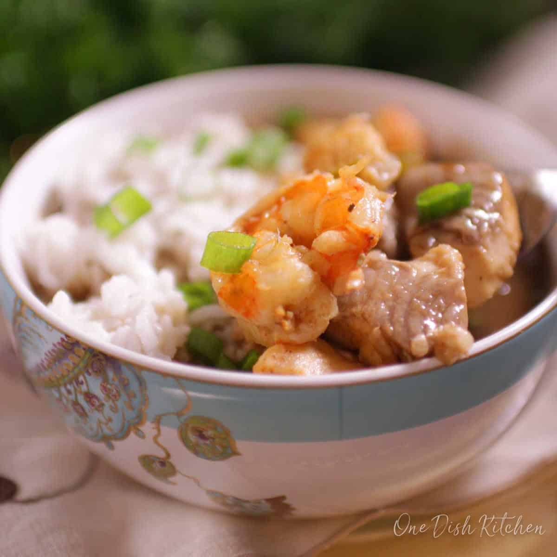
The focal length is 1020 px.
Prompt: Could you tell me whether the chunk of fish at [406, 309] would fit into a gap 2 inches wide?
Response: Yes

Prompt: Do you know how wide the cooked shrimp at [326, 220] is?
Response: 1.0 inches

